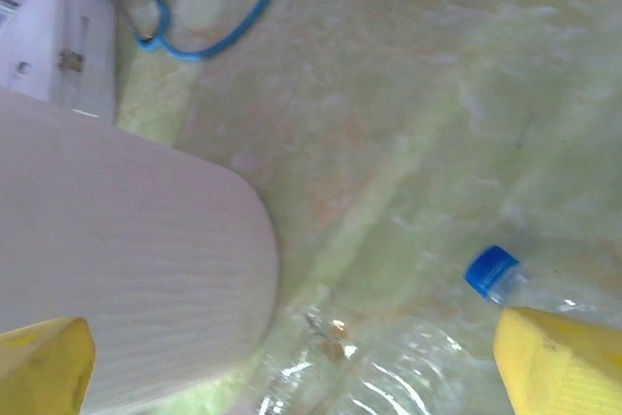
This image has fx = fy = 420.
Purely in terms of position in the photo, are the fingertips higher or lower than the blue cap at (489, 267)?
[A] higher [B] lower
B

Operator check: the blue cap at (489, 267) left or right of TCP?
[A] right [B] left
A

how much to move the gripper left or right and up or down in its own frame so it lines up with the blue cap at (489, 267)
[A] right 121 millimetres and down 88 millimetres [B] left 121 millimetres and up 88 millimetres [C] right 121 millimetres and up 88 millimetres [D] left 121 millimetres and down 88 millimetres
A

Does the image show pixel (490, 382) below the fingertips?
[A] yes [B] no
A

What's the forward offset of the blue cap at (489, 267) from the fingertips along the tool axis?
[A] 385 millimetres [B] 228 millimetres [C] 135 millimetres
C

